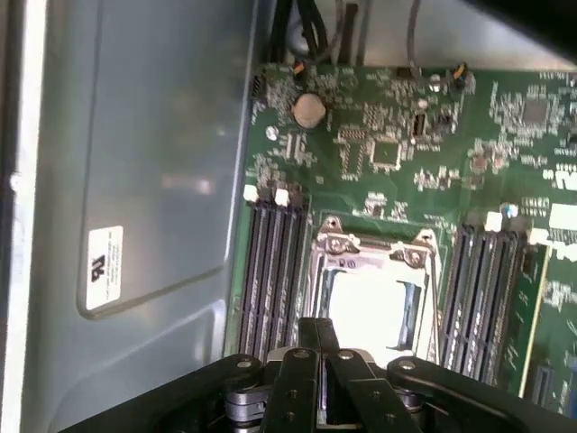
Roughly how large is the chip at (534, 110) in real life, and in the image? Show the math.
Physical size ≈ 1.3 cm
Edge pixels: (534, 99), (534, 124)
Size in the image = 124 − 99 = 25 px
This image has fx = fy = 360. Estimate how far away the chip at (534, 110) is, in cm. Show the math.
Distance from the camera = focal length × physical size ÷ size in the image = 360 × 1.3 ÷ 25 = 18.7 cm
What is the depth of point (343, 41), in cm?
22.6
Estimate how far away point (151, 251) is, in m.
0.159
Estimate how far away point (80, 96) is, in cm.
11.1
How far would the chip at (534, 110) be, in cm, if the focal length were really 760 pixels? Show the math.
Distance from the camera = focal length × physical size ÷ size in the image = 760 × 1.3 ÷ 25 = 39.5 cm
